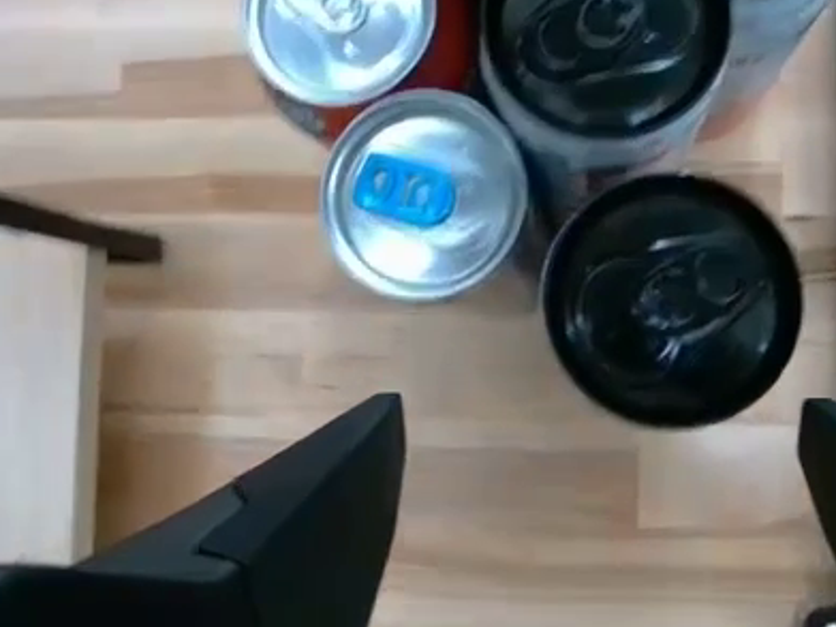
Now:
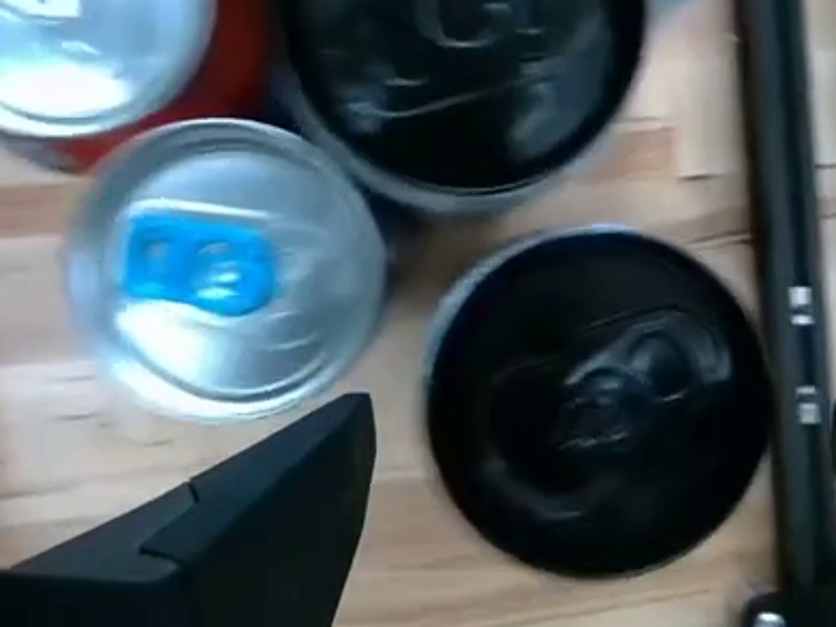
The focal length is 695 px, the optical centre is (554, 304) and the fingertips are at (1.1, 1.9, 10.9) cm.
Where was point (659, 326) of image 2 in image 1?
[720, 246]
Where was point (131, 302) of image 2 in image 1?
[358, 213]
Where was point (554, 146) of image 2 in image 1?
[658, 115]
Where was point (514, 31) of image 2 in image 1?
[637, 36]
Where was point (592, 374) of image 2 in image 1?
[666, 272]
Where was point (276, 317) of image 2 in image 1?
[453, 230]
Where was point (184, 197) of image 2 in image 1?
[402, 146]
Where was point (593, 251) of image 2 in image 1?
[677, 191]
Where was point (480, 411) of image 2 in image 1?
[581, 293]
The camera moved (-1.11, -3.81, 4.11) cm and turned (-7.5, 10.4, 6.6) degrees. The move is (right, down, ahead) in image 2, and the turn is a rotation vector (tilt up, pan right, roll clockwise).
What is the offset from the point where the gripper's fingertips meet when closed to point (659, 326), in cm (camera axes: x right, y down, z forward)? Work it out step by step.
Same point in image 1: (720, 246)
Lens distortion: small
With the camera's turn undone = (720, 246) rotated by (7.5, -10.4, -6.6) degrees = (580, 144)
Disparity in y = 144 - 326 = -182 px
Pixels from centre = 144 - 304 = -160 px
Depth = (focal length * move down - pixels from centre * move ahead) / disparity = (695 * (-3.81) - (-160) * 4.11) / (-182) = (-2647.95 - (-657.6)) / (-182) = -1990.35 / (-182) = 10.9 cm
Right of the camera = (x - centre x) * depth / focal length = (659 - 554) * 10.9 / 695 = 1.6 cm
Down from the camera = (y - centre y) * depth / focal length = (326 - 304) * 10.9 / 695 = 0.3 cm
From the fingertips = (right, down, depth) - fingertips = (1.6, 0.3, 10.9) - (1.1, 1.9, 10.9) = (0.5, -1.6, 0.0) cm
Between the fingers? maybe
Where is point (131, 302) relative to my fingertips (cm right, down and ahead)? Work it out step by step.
Same point in image 1: (358, 213)
Lens distortion: small
With the camera's turn undone = (358, 213) rotated by (7.5, -10.4, -6.6) degrees = (190, 141)
Disparity in y = 141 - 302 = -161 px
Pixels from centre = 141 - 304 = -163 px
Depth = (focal length * move down - pixels from centre * move ahead) / disparity = (695 * (-3.81) - (-163) * 4.11) / (-161) = (-2647.95 - (-669.93)) / (-161) = -1978.02 / (-161) = 12.3 cm
Right of the camera = (x - centre x) * depth / focal length = (131 - 554) * 12.3 / 695 = -7.5 cm
Down from the camera = (y - centre y) * depth / focal length = (302 - 304) * 12.3 / 695 = 0.0 cm
From the fingertips = (right, down, depth) - fingertips = (-7.5, 0.0, 12.3) - (1.1, 1.9, 10.9) = (-8.6, -1.9, 1.4) cm
Between the fingers? no
